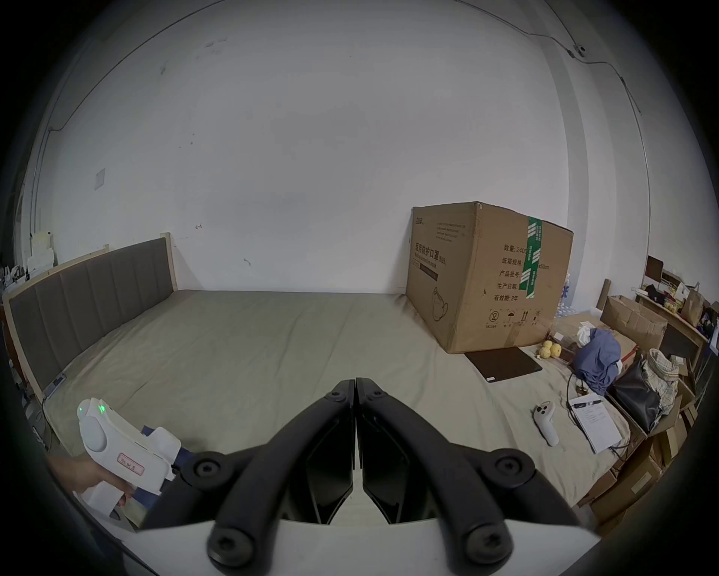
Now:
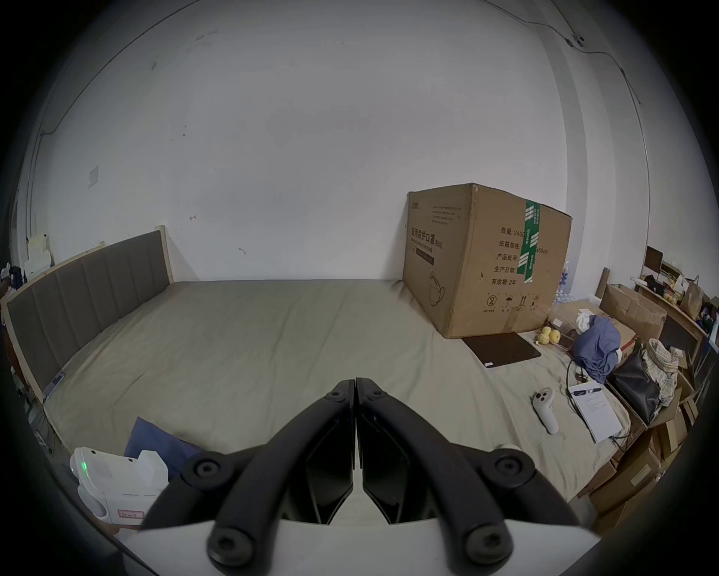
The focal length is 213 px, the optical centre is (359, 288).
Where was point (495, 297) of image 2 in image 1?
[498, 313]
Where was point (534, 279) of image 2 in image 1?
[535, 294]
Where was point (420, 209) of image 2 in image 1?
[424, 224]
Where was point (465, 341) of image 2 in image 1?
[467, 356]
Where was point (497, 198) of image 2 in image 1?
[500, 216]
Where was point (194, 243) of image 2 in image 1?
[200, 251]
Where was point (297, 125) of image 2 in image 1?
[305, 138]
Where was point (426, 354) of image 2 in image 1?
[429, 369]
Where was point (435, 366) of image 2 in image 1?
[438, 381]
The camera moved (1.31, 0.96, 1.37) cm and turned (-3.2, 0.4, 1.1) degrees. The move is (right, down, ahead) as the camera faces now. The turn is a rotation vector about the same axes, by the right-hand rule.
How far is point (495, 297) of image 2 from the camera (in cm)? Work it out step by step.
Same point in image 1: (498, 313)
Lens distortion: too large to triangulate
Depth by eye ≈ 62.0 cm
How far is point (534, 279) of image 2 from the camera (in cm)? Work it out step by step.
Same point in image 1: (535, 294)
Lens distortion: too large to triangulate
Depth by eye ≈ 60.8 cm
